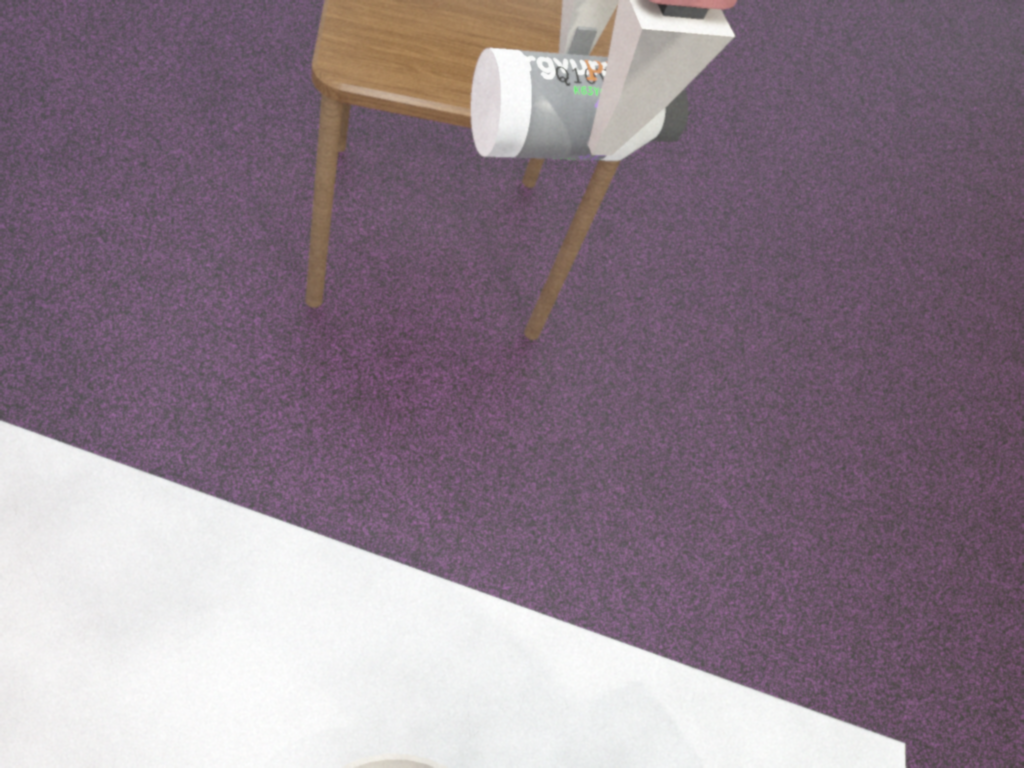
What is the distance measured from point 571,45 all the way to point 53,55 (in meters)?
1.516

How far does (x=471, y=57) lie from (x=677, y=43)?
2.837 feet

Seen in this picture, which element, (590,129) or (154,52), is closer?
(590,129)

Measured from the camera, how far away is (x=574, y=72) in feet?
1.374

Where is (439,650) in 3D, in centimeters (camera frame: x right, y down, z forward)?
(-4.7, 17.3, 55.3)

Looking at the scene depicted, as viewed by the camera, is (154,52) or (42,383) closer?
(42,383)

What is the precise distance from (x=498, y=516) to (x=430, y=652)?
2.478 feet

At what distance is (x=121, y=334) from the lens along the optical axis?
1.315 metres

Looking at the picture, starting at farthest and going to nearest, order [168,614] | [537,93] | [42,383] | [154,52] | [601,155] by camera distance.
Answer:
[154,52]
[42,383]
[168,614]
[601,155]
[537,93]

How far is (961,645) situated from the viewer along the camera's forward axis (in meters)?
1.385

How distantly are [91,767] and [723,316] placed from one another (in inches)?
54.73

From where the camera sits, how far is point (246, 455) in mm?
1258

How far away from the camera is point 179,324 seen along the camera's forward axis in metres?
1.349

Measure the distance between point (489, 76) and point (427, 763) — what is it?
37.2 centimetres

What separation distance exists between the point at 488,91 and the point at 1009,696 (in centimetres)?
138.6

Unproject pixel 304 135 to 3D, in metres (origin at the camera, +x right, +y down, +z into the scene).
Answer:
(-0.399, -0.477, 1.642)

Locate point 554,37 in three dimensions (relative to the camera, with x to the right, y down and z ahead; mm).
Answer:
(61, -496, 1224)

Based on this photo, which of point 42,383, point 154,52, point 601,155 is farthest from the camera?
point 154,52

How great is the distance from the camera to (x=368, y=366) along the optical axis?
4.573 ft

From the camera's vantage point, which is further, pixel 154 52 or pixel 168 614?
pixel 154 52

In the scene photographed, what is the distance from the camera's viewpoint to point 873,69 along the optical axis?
2300mm

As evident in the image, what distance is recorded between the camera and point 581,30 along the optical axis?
43.5cm

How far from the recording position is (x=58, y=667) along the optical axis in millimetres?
494
